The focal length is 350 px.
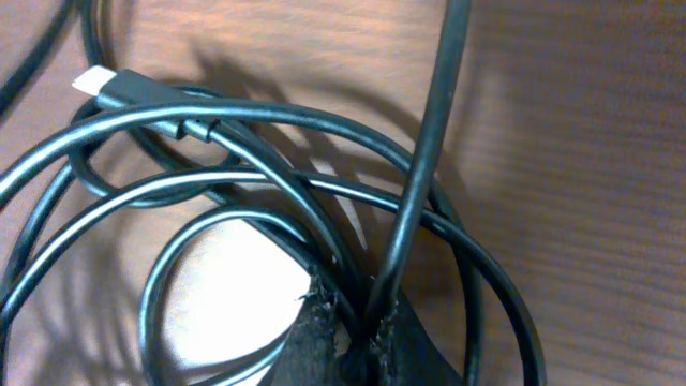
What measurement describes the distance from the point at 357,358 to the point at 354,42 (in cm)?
8.3

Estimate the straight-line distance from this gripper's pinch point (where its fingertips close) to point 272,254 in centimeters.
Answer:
2.7

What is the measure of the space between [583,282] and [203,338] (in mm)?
110

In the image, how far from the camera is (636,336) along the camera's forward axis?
89 mm

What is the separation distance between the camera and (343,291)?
0.090m

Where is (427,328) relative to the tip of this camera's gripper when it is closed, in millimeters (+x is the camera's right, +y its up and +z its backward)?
(25, -4, -3)

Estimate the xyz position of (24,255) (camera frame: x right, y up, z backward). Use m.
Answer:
(-0.097, -0.020, -0.106)

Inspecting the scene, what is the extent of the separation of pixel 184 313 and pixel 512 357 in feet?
0.319

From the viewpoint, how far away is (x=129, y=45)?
0.372 feet

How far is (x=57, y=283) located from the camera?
11.6 centimetres

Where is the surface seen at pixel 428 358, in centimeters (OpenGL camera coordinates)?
(1.5, -2.8, -5.9)

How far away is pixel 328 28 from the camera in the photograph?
103mm

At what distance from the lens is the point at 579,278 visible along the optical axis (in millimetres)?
91

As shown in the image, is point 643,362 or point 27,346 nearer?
point 643,362

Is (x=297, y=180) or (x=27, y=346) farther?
(x=27, y=346)

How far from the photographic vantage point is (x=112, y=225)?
0.113 m

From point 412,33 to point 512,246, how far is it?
0.065 meters

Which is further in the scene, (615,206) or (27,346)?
(27,346)

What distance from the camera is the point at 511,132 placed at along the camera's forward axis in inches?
3.69

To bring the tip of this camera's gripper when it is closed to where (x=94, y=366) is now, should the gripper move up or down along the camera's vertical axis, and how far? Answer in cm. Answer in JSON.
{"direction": "down", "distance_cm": 2.3}

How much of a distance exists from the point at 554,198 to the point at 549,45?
4.1 cm

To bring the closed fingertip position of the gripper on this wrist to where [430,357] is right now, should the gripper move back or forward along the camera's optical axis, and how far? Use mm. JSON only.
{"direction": "back", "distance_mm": 36}

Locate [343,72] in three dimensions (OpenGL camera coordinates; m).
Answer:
(0.001, 0.035, -0.102)

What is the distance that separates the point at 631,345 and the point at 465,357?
42 millimetres

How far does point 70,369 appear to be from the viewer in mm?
115
